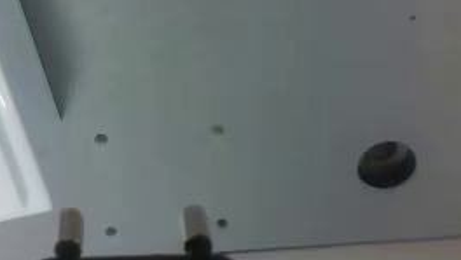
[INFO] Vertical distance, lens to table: 10.6 inches
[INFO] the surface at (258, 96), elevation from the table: 0.0 inches
